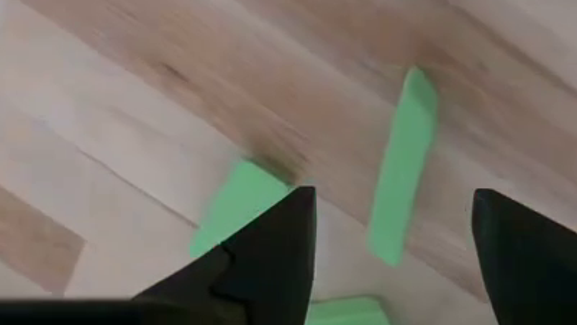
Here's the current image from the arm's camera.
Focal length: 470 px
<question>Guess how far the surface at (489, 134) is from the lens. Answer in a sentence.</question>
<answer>The surface at (489, 134) sits 13.4 cm from the camera.</answer>
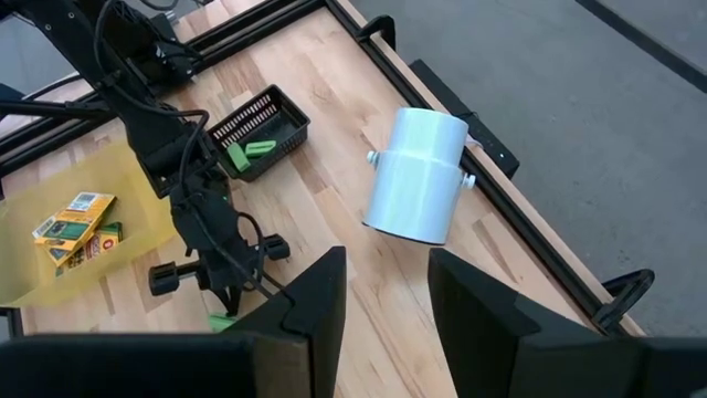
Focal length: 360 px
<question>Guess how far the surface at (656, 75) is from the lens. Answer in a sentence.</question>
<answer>The surface at (656, 75) sits 158.5 cm from the camera.</answer>
